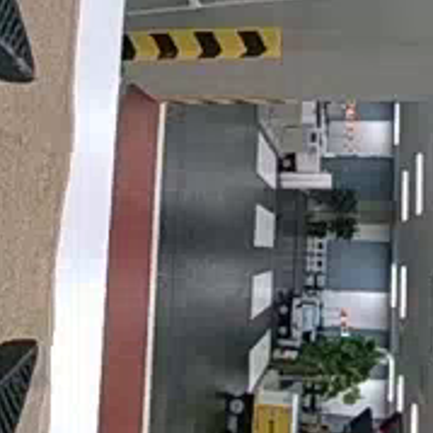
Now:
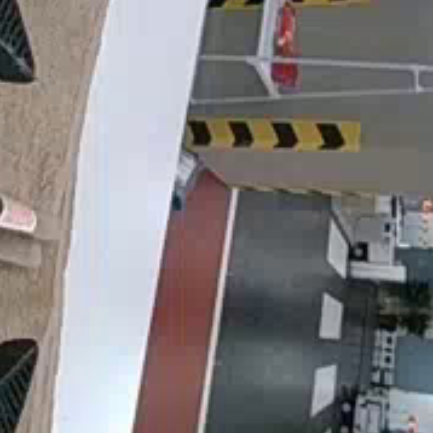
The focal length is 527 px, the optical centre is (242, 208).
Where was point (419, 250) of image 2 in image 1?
[344, 158]
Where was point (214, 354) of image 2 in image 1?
[155, 265]
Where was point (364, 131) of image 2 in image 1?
[284, 37]
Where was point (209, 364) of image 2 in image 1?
[152, 275]
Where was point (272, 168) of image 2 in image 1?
[197, 79]
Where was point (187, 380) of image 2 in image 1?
[133, 291]
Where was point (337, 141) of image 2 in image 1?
[259, 48]
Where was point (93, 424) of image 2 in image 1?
[76, 271]
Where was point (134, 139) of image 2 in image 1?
[83, 31]
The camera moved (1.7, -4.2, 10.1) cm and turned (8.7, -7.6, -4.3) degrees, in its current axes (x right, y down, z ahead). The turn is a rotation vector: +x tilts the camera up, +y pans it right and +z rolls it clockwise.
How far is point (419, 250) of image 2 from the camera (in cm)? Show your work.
In image 1: (344, 158)
Lens distortion: small
With the camera's turn undone = (344, 158) rotated by (-8.7, 7.6, 4.3) degrees = (419, 249)
Parallax in y = 249 − 250 = -1 px, too small to triangulate
Depth ≈ 1396.3 cm
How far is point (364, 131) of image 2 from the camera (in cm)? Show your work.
In image 1: (284, 37)
Lens distortion: small
With the camera's turn undone = (284, 37) rotated by (-8.7, 7.6, 4.3) degrees = (362, 125)
Parallax in y = 125 − 131 = -6 px, too small to triangulate
Depth ≈ 204.7 cm
